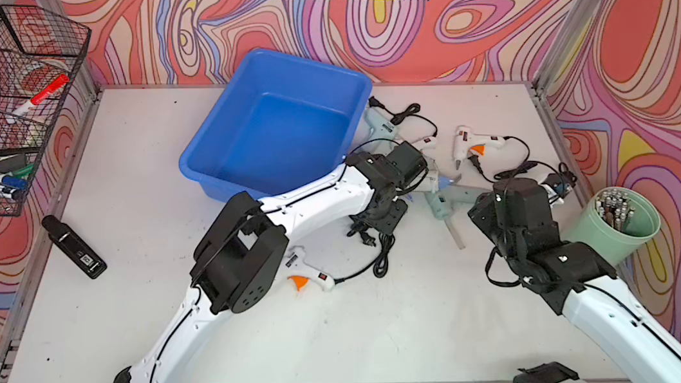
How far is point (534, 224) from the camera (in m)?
0.610
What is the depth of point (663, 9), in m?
0.857
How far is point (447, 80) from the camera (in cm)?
127.0
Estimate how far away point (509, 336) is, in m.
0.840
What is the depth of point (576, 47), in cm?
112.9
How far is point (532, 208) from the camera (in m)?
0.607
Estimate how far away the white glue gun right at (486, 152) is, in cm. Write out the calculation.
Edges: (452, 144), (521, 161)
Real size ≈ 16.0 cm
Size in pixels = √((521 − 452)² + (161 − 144)²) = 71 px
Focal length ≈ 470 px
Depth = focal length × real size / size in pixels = 470 × 16.0 / 71 = 105.9 cm
